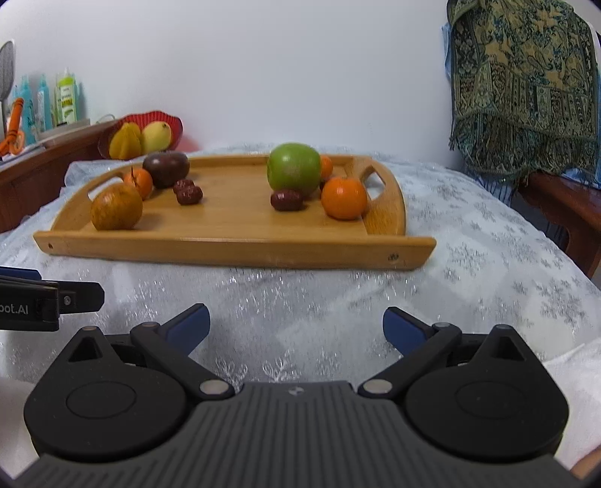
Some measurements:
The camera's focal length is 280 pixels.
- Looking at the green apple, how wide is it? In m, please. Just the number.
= 0.055
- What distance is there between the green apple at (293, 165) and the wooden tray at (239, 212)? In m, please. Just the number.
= 0.069
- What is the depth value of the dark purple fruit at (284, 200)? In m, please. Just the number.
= 0.257
